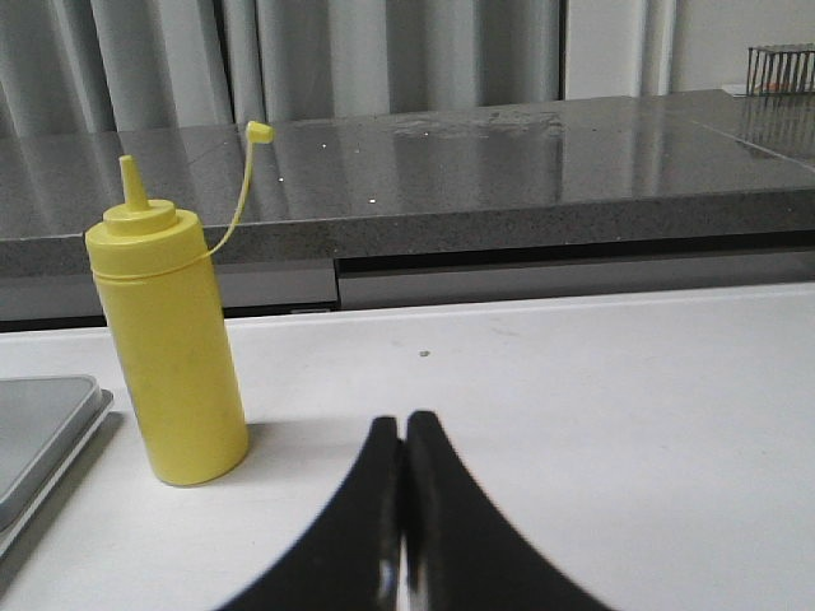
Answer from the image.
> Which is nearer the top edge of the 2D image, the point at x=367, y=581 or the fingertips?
The fingertips are closer to the top edge than the point at x=367, y=581.
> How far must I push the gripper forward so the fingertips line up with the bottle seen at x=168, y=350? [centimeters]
Along the tool axis, the bottle seen at x=168, y=350 sits beyond the tool tip by 22.0 centimeters.
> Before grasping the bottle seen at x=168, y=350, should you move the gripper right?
Nope
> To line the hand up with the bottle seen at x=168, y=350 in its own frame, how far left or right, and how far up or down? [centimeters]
The alignment correction needed for the bottle seen at x=168, y=350 in gripper coordinates is 13.6 centimeters left and 8.5 centimeters down.
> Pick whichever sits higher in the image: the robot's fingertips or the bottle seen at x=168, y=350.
The bottle seen at x=168, y=350 is higher in the image.
